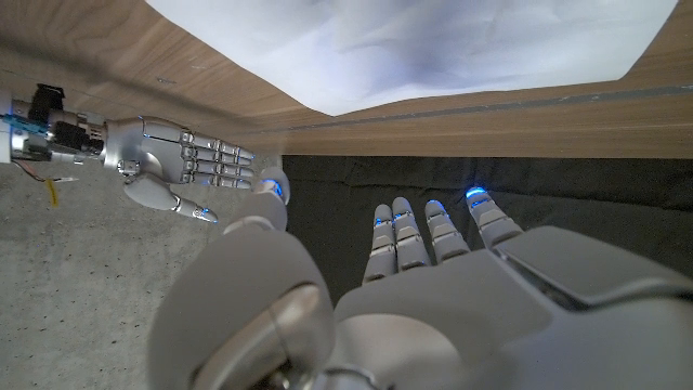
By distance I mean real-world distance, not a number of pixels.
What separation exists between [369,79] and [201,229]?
854mm

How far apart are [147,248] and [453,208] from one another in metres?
0.912

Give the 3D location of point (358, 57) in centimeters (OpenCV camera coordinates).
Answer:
(1.0, -11.6, 20.3)

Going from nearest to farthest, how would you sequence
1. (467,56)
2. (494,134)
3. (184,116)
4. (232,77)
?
(467,56)
(232,77)
(494,134)
(184,116)

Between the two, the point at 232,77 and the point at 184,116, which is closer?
the point at 232,77

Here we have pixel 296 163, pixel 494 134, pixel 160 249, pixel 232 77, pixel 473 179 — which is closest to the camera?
pixel 232 77

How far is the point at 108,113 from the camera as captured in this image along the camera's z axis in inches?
23.25

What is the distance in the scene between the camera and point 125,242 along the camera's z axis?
2.294ft

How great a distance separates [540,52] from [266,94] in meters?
0.293

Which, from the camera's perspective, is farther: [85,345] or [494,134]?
[85,345]

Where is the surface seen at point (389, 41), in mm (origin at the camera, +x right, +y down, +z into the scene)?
(31, -113, 178)

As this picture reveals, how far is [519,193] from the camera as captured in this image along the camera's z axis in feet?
1.787

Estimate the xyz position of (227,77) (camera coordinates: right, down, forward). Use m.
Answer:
(-0.144, -0.143, 0.288)

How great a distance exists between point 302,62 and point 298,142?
0.416m

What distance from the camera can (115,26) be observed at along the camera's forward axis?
0.214m

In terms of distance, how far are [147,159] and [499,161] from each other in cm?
68.3

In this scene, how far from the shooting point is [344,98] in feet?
0.911

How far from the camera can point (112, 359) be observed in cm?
70.5

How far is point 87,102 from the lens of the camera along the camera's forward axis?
20.09 inches

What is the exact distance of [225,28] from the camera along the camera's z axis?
18.9cm

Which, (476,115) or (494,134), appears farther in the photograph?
(494,134)

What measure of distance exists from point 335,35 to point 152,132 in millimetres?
322

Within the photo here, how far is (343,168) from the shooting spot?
850 mm
